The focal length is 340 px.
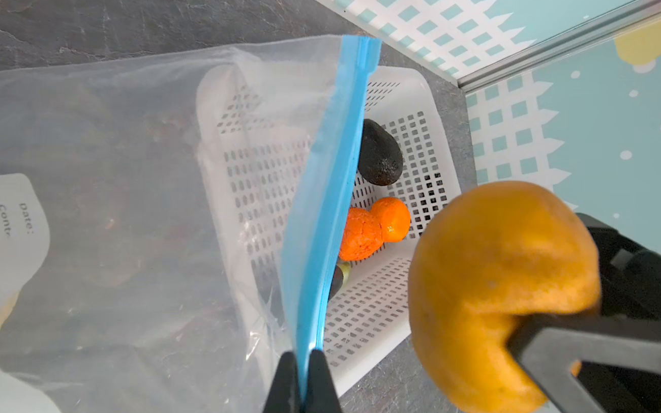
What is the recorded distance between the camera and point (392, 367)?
50.2 centimetres

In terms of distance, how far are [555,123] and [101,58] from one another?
0.80 meters

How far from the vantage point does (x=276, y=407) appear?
0.07m

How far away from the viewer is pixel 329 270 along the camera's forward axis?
0.314 ft

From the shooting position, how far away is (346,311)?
390mm

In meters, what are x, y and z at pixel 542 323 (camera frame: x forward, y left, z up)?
(0.106, -0.059, -0.030)

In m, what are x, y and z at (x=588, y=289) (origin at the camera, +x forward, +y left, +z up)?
(0.111, -0.075, -0.022)

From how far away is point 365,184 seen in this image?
0.52 m

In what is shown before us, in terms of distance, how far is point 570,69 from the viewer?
2.363 feet

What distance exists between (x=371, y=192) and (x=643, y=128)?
50.6 cm

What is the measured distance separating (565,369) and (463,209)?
50mm

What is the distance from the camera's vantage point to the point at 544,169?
746 mm

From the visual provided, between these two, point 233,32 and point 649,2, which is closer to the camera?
point 233,32

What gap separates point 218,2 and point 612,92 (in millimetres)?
717

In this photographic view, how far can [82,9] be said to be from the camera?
27.5 centimetres

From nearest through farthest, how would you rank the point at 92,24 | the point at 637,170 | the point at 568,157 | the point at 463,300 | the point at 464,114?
the point at 463,300, the point at 92,24, the point at 637,170, the point at 568,157, the point at 464,114

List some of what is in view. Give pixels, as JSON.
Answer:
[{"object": "blue zipper", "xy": [332, 178]}]

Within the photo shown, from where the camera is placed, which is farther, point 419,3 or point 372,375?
point 419,3
